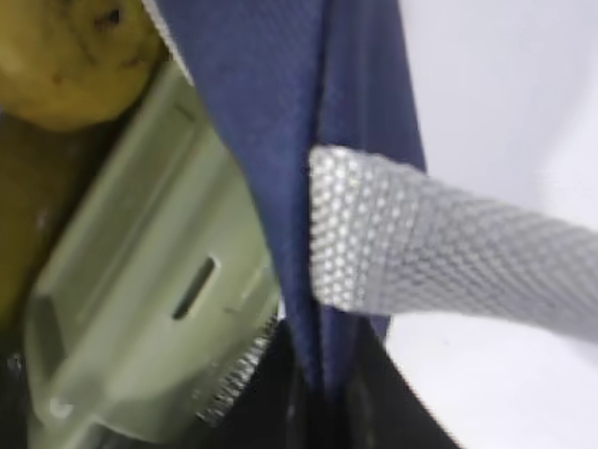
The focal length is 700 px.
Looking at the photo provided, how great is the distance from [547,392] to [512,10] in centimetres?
14.5

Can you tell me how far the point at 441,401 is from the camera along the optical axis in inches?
10.68

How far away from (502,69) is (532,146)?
1.28 inches

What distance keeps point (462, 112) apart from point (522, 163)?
0.100 ft

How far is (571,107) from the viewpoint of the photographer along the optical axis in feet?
0.838

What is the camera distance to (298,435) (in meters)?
0.082

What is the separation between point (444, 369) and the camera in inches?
10.70

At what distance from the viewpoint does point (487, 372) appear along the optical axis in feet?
0.871

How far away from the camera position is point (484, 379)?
10.46 inches

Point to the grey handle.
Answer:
(482, 259)

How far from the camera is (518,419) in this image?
26.0 cm

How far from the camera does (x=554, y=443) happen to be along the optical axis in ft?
0.833

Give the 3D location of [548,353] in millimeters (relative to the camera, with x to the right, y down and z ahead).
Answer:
(93, 48, 258)

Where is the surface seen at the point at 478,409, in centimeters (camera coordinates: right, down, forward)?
(6.8, 7.0, 26.6)

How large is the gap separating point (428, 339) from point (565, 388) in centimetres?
5.3
